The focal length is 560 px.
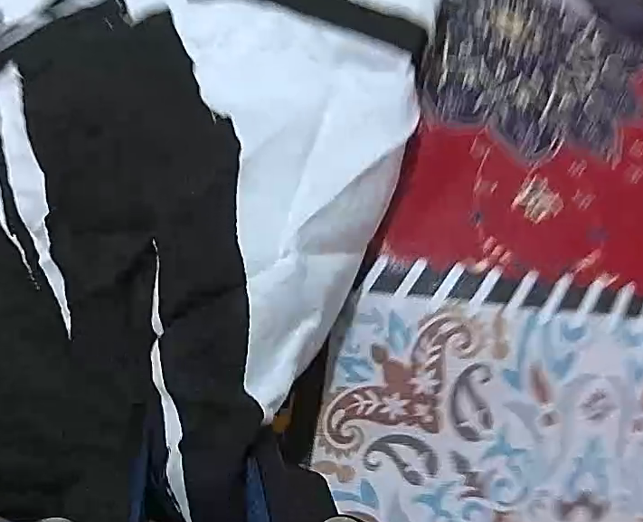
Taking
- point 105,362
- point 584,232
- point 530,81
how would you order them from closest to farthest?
point 105,362 → point 584,232 → point 530,81

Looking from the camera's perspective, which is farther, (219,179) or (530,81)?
(530,81)

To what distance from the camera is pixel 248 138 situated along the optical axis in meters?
0.137

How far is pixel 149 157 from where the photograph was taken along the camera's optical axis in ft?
0.456

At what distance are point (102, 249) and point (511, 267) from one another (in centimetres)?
10.8

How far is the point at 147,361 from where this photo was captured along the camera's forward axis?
12.1cm

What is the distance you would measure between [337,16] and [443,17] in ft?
0.177

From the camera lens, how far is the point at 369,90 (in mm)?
148

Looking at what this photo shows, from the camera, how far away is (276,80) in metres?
0.146

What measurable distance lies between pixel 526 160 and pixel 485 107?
23 mm

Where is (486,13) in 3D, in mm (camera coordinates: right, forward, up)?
(67, 193, 93)

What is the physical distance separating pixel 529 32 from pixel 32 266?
188mm

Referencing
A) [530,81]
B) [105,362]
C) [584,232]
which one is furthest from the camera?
[530,81]

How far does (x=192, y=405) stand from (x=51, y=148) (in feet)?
0.290

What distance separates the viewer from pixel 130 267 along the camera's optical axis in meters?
0.130

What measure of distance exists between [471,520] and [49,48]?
7.55 inches

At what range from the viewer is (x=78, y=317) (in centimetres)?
13.0

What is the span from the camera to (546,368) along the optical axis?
0.446 ft

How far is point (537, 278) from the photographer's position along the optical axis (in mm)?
145

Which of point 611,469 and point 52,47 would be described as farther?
point 52,47

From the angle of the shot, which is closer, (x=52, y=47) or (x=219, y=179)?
(x=219, y=179)

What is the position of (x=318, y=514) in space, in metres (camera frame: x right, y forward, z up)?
(0.001, 0.084, -0.040)

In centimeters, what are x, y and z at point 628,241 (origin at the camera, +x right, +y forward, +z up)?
(9.3, 15.0, 0.7)
